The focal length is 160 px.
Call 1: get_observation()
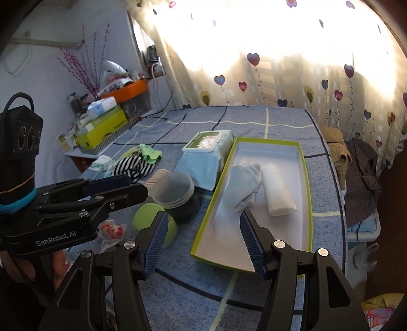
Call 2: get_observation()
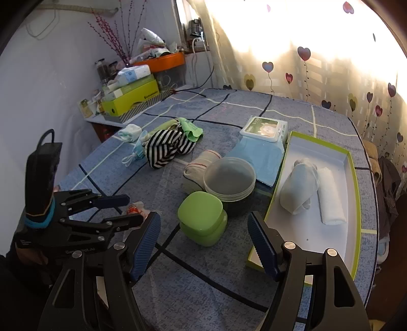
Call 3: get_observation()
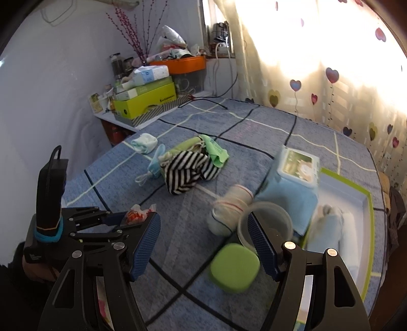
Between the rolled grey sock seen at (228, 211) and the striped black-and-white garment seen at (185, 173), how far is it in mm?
112
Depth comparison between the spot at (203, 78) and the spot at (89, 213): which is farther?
spot at (203, 78)
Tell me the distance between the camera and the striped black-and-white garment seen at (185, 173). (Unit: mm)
281
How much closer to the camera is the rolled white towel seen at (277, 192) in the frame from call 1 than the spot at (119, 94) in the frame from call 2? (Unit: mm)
322
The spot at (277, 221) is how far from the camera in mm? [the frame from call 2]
198
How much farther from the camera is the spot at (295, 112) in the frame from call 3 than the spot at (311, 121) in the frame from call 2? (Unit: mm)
132
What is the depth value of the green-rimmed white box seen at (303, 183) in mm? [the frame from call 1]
240
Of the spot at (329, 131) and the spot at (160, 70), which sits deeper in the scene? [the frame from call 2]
spot at (160, 70)
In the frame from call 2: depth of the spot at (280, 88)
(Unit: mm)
520
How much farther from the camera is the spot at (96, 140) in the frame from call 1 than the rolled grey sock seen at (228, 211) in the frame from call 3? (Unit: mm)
414
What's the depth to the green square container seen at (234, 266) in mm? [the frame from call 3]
139
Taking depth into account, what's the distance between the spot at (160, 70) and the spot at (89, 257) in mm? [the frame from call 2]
832
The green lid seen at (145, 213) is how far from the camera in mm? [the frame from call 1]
212
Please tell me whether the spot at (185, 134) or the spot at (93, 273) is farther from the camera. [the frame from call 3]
spot at (185, 134)
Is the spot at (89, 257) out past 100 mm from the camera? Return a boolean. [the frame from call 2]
False
